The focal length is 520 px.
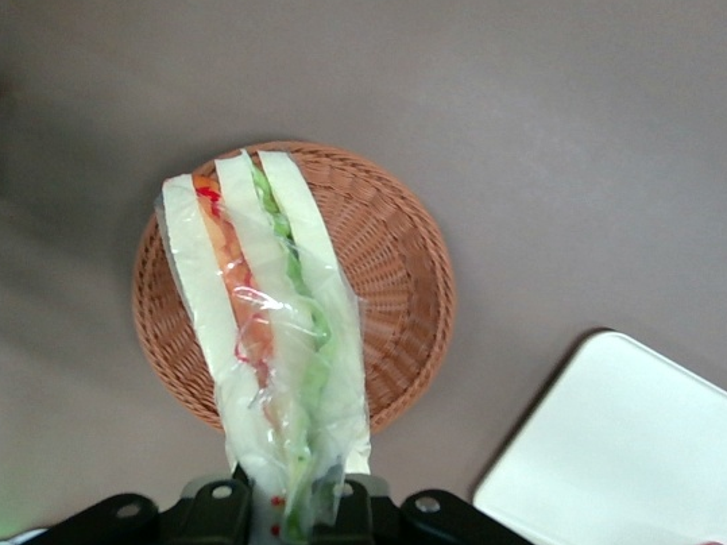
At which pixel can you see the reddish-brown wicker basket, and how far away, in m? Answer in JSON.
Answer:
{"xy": [389, 248], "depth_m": 0.509}

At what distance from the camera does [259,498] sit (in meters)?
0.124

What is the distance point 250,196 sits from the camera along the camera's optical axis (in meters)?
0.184

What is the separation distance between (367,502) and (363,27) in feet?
1.456

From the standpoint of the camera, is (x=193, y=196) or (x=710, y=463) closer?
(x=193, y=196)

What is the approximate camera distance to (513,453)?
1.907 ft

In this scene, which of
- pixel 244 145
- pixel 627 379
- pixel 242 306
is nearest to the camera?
pixel 242 306

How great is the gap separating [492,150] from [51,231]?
43.3 centimetres

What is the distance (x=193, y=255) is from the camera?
0.554 ft

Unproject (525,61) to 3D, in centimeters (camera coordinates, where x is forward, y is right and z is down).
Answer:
(47.8, 14.8, -19.3)

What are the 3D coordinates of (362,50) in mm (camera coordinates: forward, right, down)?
(471, -1, -200)

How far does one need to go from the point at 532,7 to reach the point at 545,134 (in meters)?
0.112

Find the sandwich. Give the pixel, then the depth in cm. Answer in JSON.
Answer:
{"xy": [267, 324], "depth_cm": 15.1}

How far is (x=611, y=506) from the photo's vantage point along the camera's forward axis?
607 millimetres

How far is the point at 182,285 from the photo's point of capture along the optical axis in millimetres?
163

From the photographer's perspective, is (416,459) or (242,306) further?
(416,459)

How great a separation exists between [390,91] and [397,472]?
0.407 metres

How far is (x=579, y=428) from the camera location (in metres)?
0.576

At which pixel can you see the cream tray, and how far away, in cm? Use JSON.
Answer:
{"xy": [631, 471], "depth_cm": 59.4}

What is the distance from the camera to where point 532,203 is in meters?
0.512
